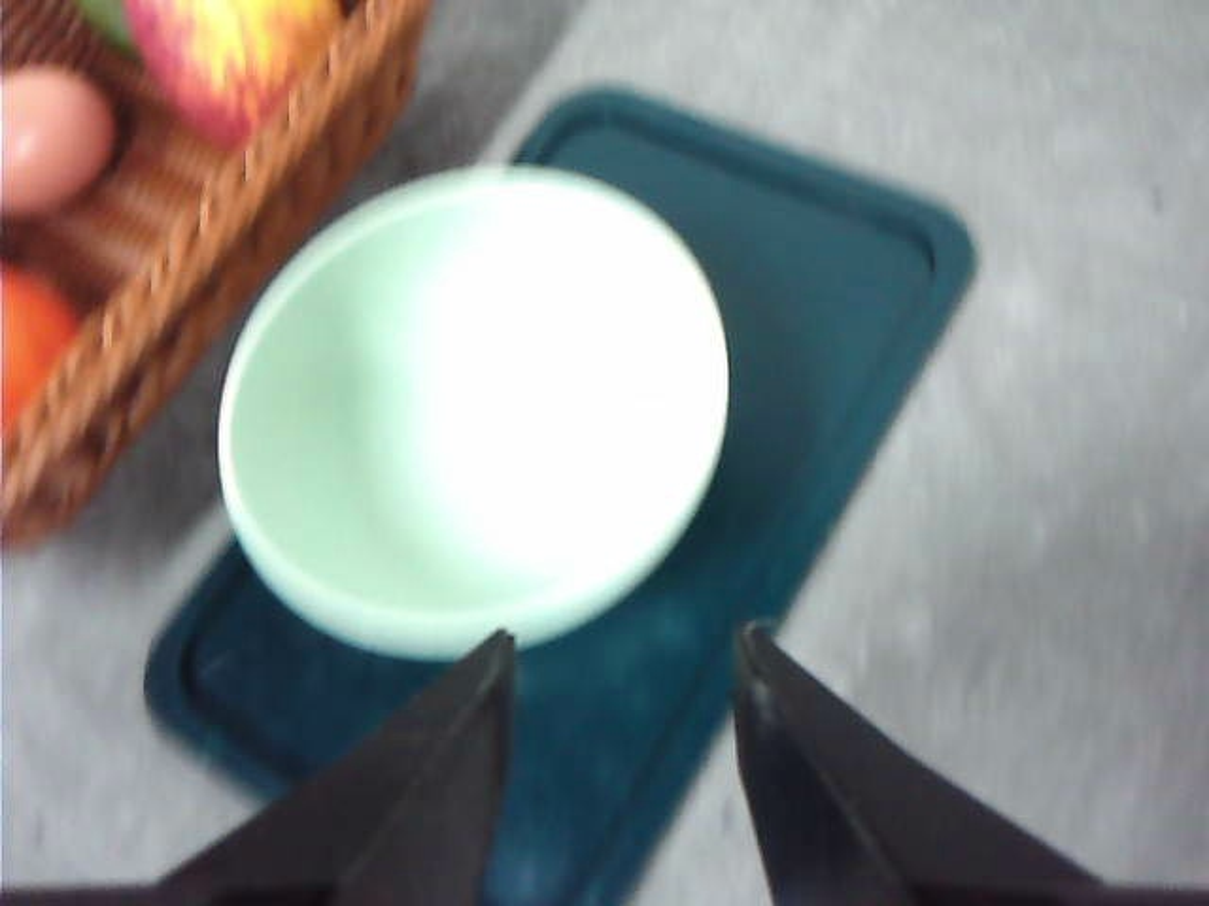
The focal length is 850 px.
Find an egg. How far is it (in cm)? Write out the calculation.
Pixel: (61, 131)
Edges: (57, 67), (57, 206)
Size in the image = 206 - 67 = 139 px
Physical size ~ 5.0 cm
Depth = focal length * physical size / size in the image = 850 * 5.0 / 139 = 30.6 cm
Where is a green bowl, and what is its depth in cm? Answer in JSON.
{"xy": [473, 419], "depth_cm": 27.0}
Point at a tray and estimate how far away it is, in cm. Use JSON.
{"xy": [837, 272], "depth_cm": 28.0}
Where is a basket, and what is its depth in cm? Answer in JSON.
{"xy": [161, 253], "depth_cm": 24.9}
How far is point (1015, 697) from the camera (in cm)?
23.4
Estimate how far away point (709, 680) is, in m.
0.241
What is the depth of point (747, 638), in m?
0.122
